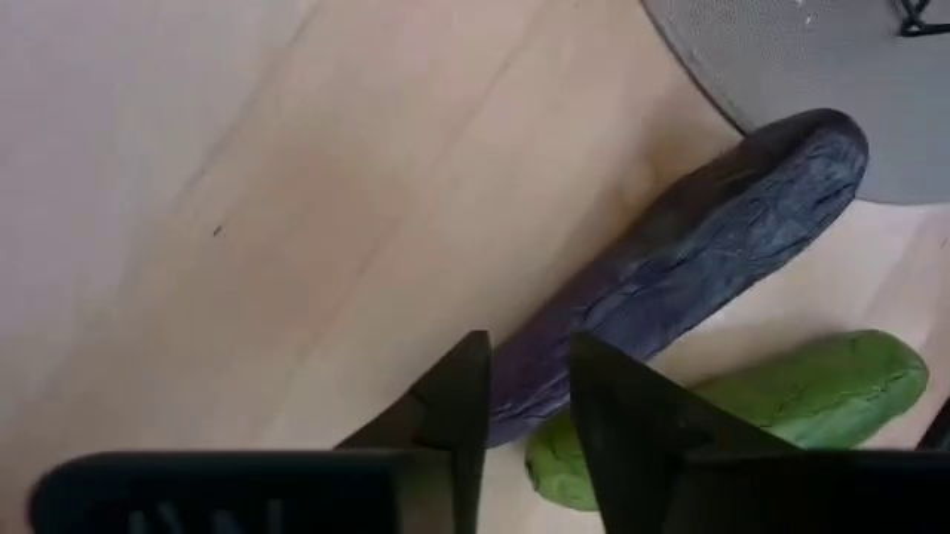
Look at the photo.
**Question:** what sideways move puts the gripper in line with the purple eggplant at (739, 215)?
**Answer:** From here, 59 mm to the right.

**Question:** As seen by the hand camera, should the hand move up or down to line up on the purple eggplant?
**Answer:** It has to go up to point at the purple eggplant.

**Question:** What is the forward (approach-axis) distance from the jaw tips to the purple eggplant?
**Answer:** About 28 mm along the axis.

